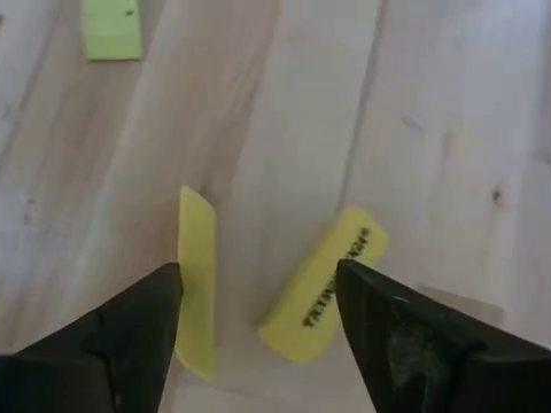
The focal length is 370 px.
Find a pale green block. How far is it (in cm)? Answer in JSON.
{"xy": [109, 22], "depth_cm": 13.0}
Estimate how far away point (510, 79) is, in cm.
18.2
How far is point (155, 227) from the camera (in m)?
0.13
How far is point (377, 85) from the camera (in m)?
0.16
